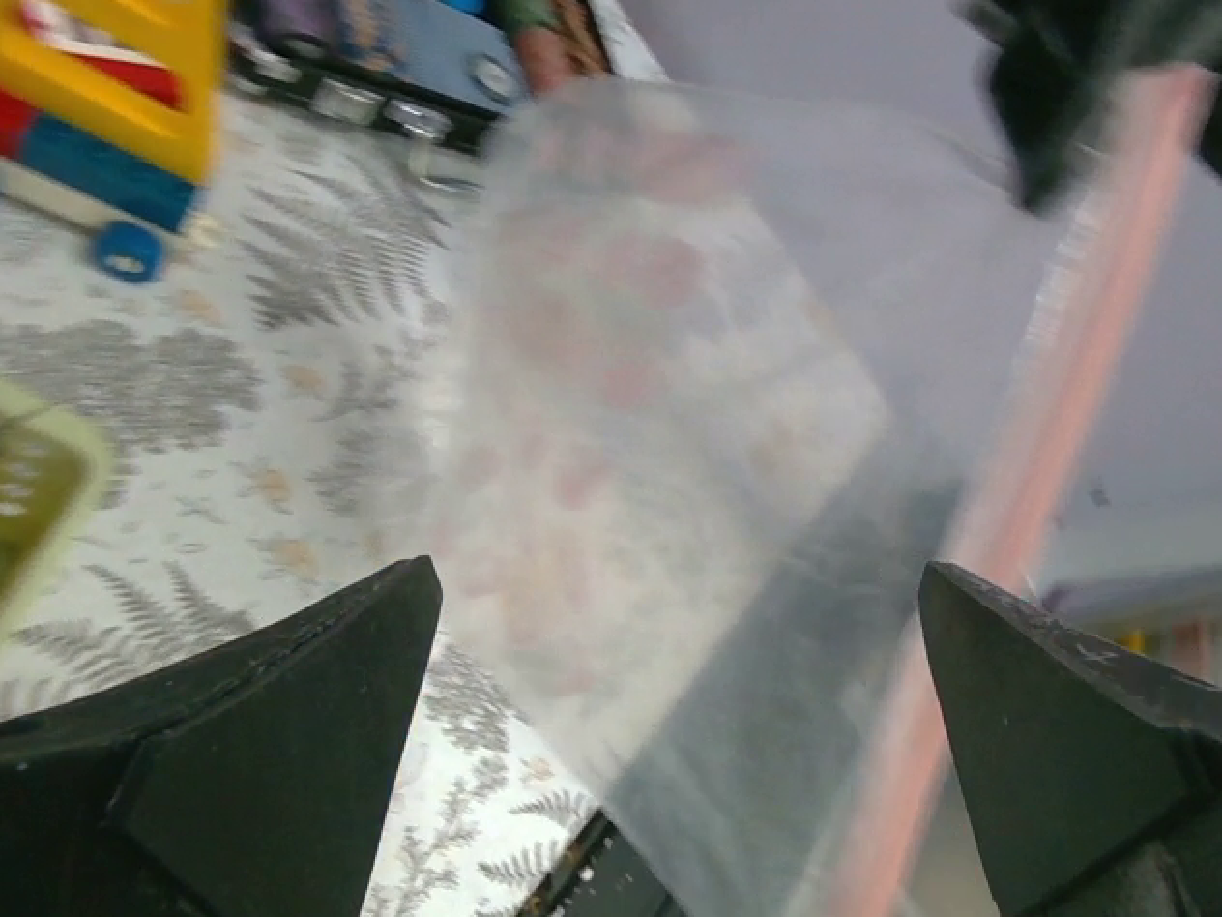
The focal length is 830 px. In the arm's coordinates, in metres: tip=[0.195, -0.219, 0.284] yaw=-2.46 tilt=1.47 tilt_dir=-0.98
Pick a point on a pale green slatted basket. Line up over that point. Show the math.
Pale green slatted basket: at (22, 503)
Going straight down, the gripper lands at: (221, 802)
Error right in the picture ≈ -0.100 m
Error up in the picture ≈ 0.083 m
Picture right, in the arm's axes = (cos(yaw), sin(yaw)) = (cos(-2.46), sin(-2.46)) = (-0.777, -0.630)
Picture up, in the arm's axes = (-sin(yaw), cos(yaw)) = (0.630, -0.777)
Move = error right · picture right + error up · picture up = -0.100 · (-0.777, -0.630) + 0.083 · (0.630, -0.777) = (0.130, -0.001) m
Goal = tip + move = (0.195, -0.219) + (0.130, -0.001) = (0.325, -0.220) m
Length of the move = √(0.130² + (-0.001)²) = 0.130 m
Lined up to begin with (within 0.02 m)? 0.130 ≥ 0.02, so no
